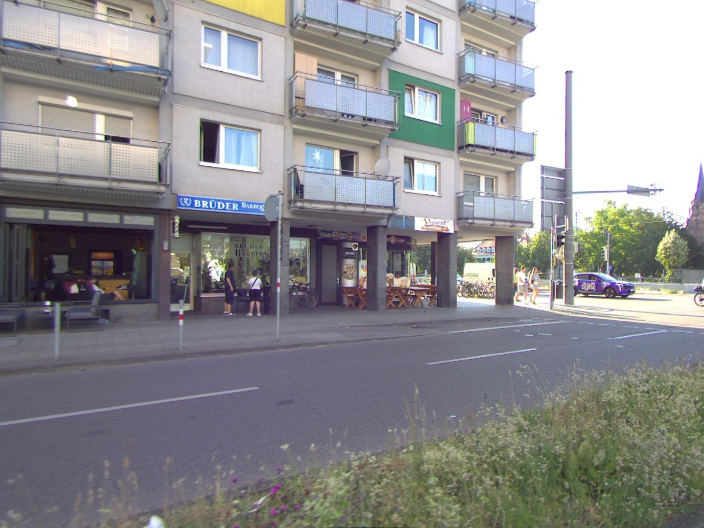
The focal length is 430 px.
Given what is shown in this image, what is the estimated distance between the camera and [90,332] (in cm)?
1014

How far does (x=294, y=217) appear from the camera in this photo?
1529 cm

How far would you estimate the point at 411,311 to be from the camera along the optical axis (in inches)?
593

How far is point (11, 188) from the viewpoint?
1088cm

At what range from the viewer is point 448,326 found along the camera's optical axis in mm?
12137

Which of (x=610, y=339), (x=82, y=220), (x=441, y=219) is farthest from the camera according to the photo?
(x=441, y=219)

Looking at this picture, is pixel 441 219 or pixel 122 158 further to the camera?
pixel 441 219

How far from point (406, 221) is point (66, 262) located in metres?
13.0

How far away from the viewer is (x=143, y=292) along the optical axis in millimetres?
13116

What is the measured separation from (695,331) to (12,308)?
1623 cm

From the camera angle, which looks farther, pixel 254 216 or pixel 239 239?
pixel 239 239

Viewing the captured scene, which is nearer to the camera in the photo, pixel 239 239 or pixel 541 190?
pixel 239 239

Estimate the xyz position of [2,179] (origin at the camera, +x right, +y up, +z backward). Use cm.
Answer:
(-808, 188, -1045)

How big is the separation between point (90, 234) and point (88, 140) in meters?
7.70

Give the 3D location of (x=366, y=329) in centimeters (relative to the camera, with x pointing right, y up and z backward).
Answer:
(39, -163, -1124)

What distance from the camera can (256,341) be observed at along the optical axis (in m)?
9.28

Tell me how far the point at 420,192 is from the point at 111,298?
11.0m

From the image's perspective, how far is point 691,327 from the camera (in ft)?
37.0

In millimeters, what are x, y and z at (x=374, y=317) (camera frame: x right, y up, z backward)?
(702, -1565, -13268)

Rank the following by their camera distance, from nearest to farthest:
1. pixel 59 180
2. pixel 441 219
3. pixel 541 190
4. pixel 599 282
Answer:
1. pixel 59 180
2. pixel 441 219
3. pixel 541 190
4. pixel 599 282

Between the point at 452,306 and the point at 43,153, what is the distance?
540 inches

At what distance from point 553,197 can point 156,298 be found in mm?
19302

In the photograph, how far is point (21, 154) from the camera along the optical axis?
10.4 meters
